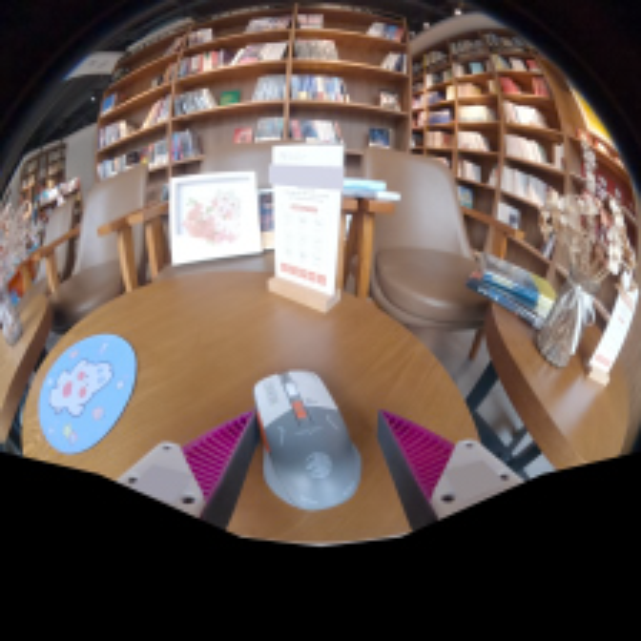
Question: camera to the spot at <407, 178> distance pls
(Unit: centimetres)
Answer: around 84.0 centimetres

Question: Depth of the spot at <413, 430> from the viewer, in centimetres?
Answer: around 12.0 centimetres

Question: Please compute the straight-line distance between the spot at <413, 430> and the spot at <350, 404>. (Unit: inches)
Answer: around 4.2 inches

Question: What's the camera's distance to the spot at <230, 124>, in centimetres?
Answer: around 141.4 centimetres

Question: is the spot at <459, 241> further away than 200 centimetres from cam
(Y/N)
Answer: N

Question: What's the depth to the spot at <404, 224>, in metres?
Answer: around 0.887 metres

